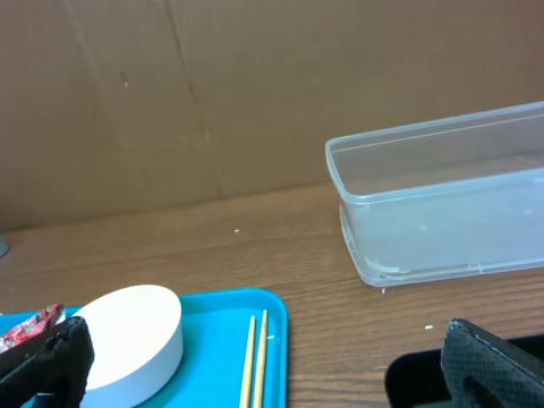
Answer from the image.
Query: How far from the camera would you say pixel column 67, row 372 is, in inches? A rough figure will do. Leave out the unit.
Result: 3
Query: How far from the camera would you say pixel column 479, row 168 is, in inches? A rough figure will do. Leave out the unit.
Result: 20
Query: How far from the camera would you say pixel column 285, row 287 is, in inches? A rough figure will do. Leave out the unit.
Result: 16
